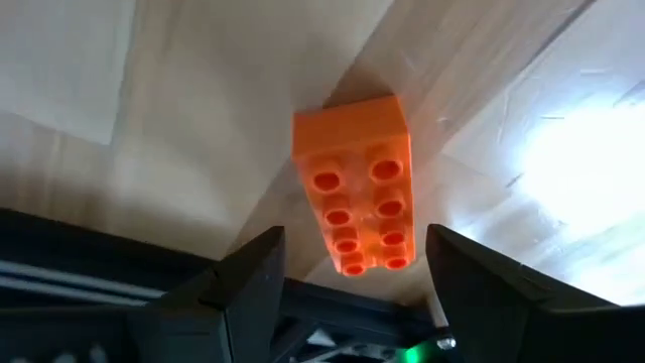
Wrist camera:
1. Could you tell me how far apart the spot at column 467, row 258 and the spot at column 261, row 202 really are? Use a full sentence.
The distance separating the spot at column 467, row 258 and the spot at column 261, row 202 is roughly 3.2 inches.
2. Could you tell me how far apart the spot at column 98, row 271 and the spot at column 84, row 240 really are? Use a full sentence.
The distance separating the spot at column 98, row 271 and the spot at column 84, row 240 is roughly 0.6 inches.
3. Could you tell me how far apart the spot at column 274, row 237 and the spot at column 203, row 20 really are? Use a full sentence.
The distance separating the spot at column 274, row 237 and the spot at column 203, row 20 is roughly 2.4 inches.
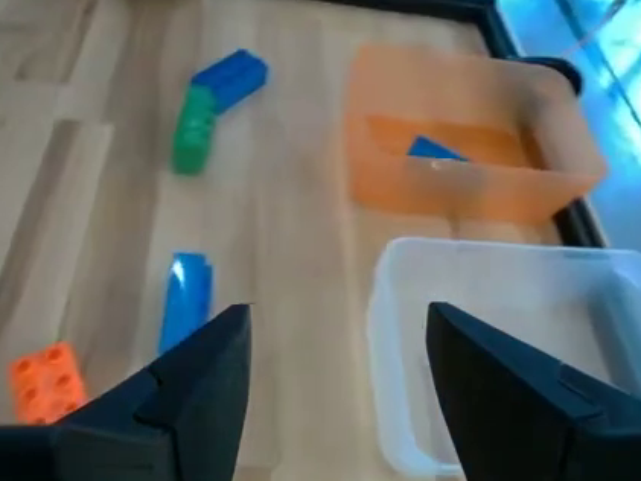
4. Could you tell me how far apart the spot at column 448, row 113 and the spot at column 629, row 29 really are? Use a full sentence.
The distance separating the spot at column 448, row 113 and the spot at column 629, row 29 is roughly 108.6 inches.
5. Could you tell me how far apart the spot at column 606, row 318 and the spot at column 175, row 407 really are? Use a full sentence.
The distance separating the spot at column 606, row 318 and the spot at column 175, row 407 is roughly 14.4 inches.
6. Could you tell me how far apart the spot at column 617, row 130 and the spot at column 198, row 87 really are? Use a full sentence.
The distance separating the spot at column 617, row 130 and the spot at column 198, row 87 is roughly 84.2 inches.
